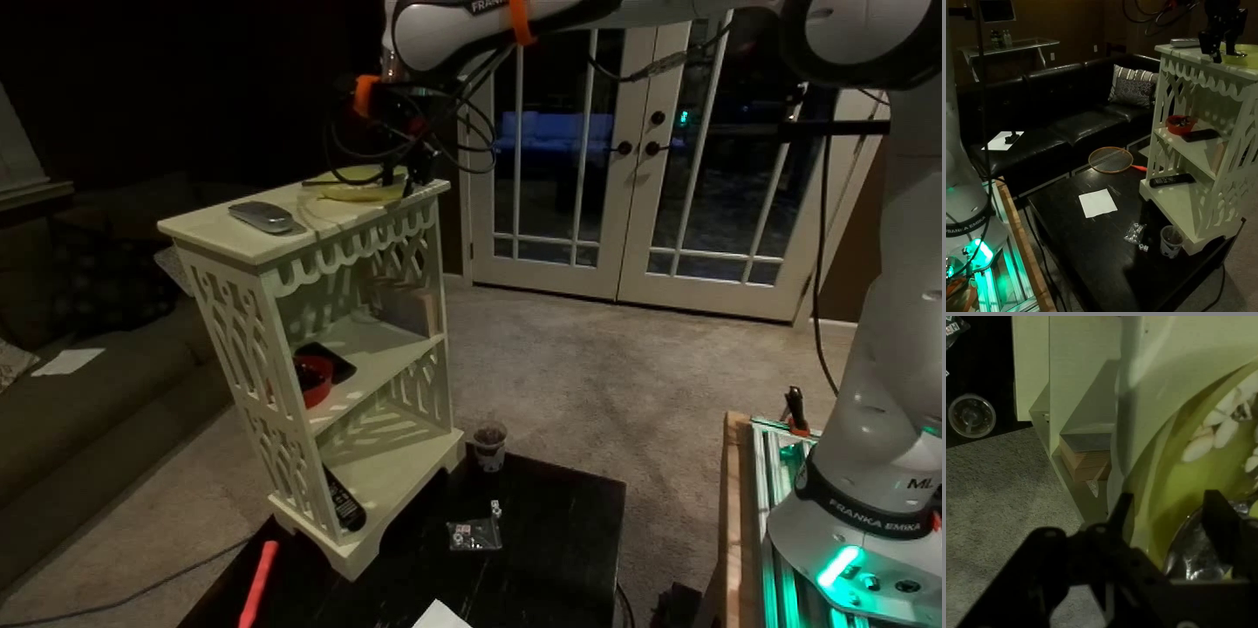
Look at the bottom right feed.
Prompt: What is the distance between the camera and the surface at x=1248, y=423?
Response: 15.6 cm

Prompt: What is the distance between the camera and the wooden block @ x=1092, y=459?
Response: 41.1 cm

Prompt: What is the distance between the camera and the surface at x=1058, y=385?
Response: 47.0 cm

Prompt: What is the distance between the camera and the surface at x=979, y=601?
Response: 8.8 cm

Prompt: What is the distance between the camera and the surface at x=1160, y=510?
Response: 16.4 cm

